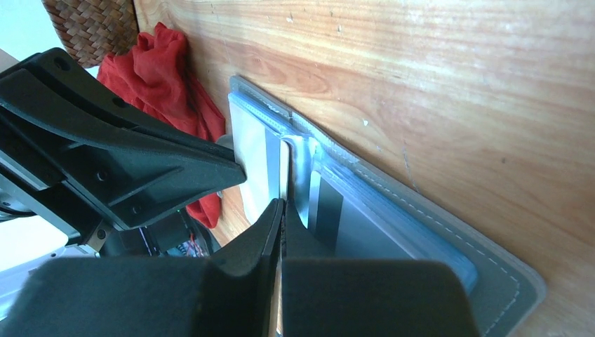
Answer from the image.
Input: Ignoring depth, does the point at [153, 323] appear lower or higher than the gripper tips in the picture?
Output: lower
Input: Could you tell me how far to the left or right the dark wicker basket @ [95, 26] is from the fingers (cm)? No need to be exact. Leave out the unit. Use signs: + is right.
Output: -21
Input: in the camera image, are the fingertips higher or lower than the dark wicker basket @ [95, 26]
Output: lower
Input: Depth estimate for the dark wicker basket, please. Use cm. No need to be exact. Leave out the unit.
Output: 32
